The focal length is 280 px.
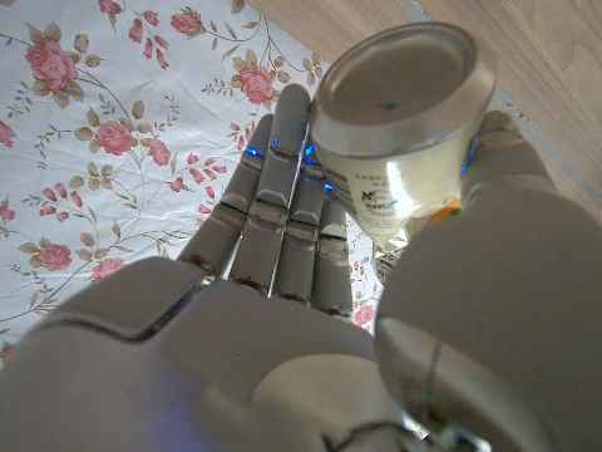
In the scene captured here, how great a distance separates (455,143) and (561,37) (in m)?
0.213

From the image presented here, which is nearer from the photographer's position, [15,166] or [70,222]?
[15,166]

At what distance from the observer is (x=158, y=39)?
1.413 ft

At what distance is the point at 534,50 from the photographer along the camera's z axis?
0.759ft

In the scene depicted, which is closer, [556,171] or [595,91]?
[595,91]

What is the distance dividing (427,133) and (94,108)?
0.516 m

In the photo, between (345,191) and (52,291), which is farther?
(52,291)

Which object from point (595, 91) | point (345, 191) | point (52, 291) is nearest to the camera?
point (345, 191)

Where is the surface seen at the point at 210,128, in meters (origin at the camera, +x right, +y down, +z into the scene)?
(-0.157, -0.155, 0.493)

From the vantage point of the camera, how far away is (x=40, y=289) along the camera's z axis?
500mm

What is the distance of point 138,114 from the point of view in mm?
456

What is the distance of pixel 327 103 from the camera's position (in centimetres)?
11.0

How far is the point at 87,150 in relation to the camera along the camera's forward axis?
451 mm

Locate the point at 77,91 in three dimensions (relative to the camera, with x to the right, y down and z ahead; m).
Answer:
(-0.329, -0.183, 0.423)

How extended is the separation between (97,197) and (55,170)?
2.49 inches

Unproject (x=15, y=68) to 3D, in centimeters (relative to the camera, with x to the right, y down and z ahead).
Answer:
(-38.9, -19.8, 39.6)

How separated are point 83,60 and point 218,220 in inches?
18.47

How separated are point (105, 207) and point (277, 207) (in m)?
0.495

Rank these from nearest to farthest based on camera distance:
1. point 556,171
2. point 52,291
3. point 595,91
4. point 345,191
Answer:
point 345,191 < point 595,91 < point 556,171 < point 52,291

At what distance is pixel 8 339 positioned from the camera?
1.673 ft

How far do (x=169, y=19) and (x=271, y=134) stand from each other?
43.0cm

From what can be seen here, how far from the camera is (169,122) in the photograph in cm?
47.3

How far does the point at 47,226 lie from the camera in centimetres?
47.1
